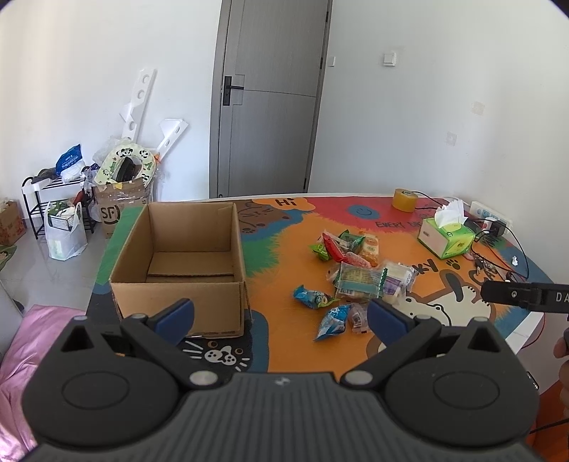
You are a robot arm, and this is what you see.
The surface at (355, 59) sits 143 centimetres from the camera.
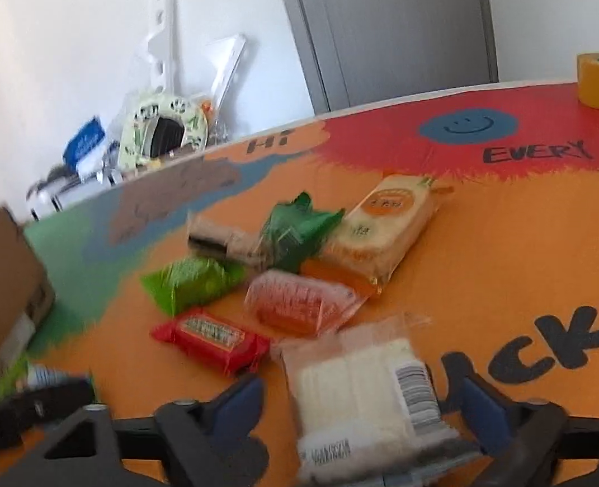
The surface at (116, 3) sits 157 centimetres from the camera.
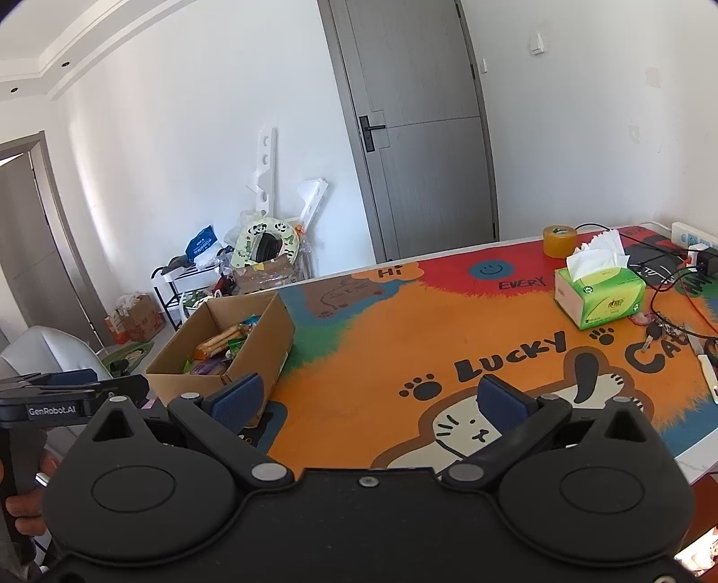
The surface at (183, 108) sits 171 centimetres from the camera.
